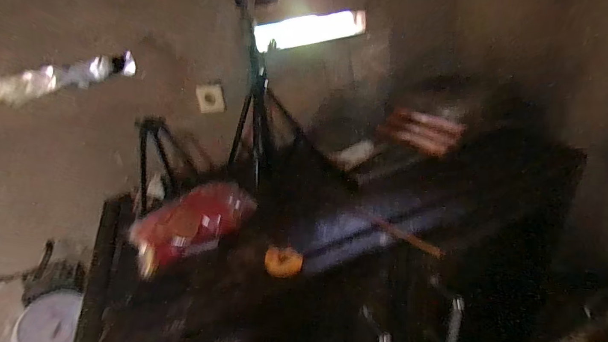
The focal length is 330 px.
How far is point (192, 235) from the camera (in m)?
0.711
